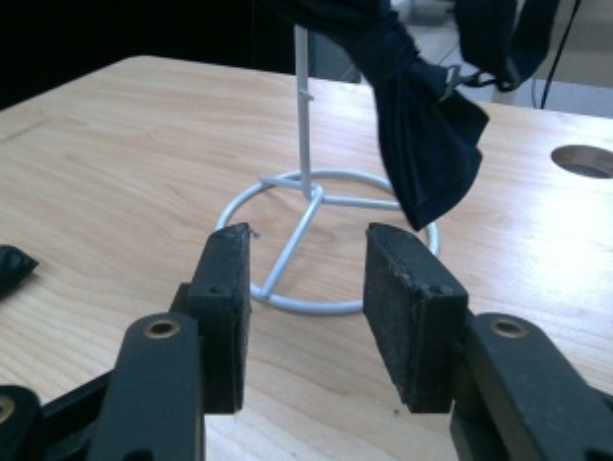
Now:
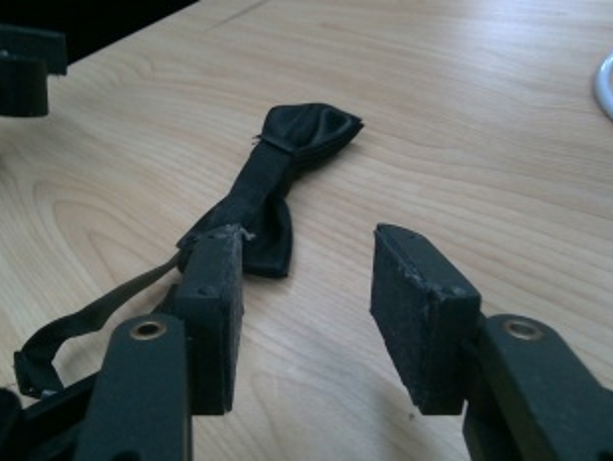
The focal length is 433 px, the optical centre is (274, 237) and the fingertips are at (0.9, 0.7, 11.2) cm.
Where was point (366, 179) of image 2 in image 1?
[31, 308]
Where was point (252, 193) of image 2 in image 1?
out of view
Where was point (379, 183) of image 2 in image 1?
[39, 311]
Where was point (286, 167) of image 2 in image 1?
out of view
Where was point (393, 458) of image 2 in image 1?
out of view
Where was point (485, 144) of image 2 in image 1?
[129, 273]
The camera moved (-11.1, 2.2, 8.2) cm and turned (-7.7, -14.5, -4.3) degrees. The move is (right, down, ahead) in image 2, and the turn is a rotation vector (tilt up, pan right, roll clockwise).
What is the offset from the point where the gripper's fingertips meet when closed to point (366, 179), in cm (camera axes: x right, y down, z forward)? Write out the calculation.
In image 1: (31, 308)
Lens distortion: small
Corrected for the turn = (31, 308) rotated by (7.7, 14.5, 4.3) degrees = (159, 232)
Shift in x = 159 - 366 = -207 px
Pixels from centre = 159 - 274 = -115 px
Depth = (focal length × move right - pixels from centre × move ahead) / shift = (433 × (-11.1) - (-115) × 8.2) / (-207) = (-4806.3 - (-943)) / (-207) = -3863.3 / (-207) = 18.7 cm
Right of the camera = (x - centre x) × depth / focal length = (366 - 274) × 18.7 / 433 = 4.0 cm
Down from the camera = (y - centre y) × depth / focal length = (179 - 237) × 18.7 / 433 = -2.5 cm
From the fingertips = (right, down, depth) - fingertips = (4.0, -2.5, 18.7) - (0.9, 0.7, 11.2) = (3.1, -3.2, 7.5) cm
Would the fingertips close on that exact spot? no
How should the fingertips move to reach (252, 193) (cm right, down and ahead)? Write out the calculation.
In image 1: out of view, so can't triangulate
Depth by eye ≈ 16.2 cm
Right of the camera = (x - centre x) × depth / focal length = (252 - 274) × 16.2 / 433 = -0.8 cm
Down from the camera = (y - centre y) × depth / focal length = (193 - 237) × 16.2 / 433 = -1.6 cm
From the fingertips = (right, down, depth) - fingertips = (-0.8, -1.6, 16.2) - (0.9, 0.7, 11.2) = (-1.7, -2.3, 5.0) cm
Would the fingertips close on that exact spot? no
